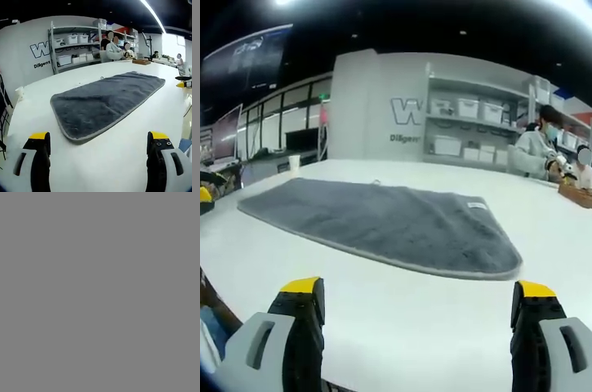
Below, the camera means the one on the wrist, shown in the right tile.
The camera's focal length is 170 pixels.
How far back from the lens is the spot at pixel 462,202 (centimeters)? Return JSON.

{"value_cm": 42.8}

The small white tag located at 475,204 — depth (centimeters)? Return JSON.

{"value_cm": 42.0}

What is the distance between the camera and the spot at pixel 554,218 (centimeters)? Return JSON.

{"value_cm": 35.0}

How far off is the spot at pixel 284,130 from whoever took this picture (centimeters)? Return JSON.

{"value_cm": 354.9}

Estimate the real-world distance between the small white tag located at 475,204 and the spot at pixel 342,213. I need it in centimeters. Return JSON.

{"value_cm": 33.0}

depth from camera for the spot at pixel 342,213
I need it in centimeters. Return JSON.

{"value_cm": 35.7}

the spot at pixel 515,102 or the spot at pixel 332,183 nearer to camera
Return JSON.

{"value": "spot at pixel 332,183"}

